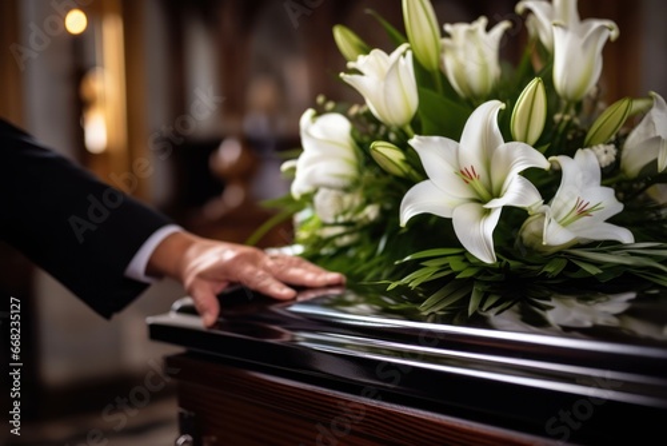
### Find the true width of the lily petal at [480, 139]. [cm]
Something like 3.9 centimeters.

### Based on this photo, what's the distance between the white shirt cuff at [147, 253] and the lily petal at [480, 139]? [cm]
Estimated: 46.3 centimeters.

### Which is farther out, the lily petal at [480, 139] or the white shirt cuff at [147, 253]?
The white shirt cuff, it's more distant.

